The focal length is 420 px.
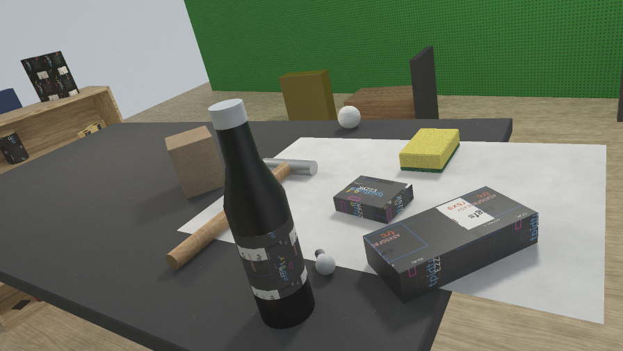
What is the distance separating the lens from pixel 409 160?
66.4 cm

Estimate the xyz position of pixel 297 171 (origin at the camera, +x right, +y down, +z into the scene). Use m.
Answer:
(-0.024, -0.007, 0.736)

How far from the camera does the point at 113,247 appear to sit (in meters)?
0.65

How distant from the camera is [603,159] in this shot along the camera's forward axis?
0.58 meters

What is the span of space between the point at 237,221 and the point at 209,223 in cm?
24.6

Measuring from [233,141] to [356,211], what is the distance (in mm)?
274

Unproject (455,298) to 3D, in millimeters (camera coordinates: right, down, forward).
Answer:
(502, 429, 1453)

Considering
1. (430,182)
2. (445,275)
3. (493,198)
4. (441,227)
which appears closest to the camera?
(445,275)

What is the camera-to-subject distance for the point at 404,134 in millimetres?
818

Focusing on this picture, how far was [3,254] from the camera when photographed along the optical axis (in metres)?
0.71

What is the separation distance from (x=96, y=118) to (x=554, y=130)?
101.19 inches

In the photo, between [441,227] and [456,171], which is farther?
[456,171]

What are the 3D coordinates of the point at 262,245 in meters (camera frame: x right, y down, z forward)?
(-0.045, 0.064, 0.380)

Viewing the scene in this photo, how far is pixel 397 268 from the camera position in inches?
16.16

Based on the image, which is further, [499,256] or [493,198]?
[493,198]

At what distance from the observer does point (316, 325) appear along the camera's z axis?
420mm

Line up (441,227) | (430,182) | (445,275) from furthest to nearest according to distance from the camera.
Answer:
(430,182), (441,227), (445,275)

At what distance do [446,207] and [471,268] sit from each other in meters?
0.08

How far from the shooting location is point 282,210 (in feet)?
1.25

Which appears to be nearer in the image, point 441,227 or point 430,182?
point 441,227

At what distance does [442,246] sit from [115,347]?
5.153 ft

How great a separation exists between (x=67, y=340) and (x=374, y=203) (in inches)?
65.89

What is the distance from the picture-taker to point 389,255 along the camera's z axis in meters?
0.43
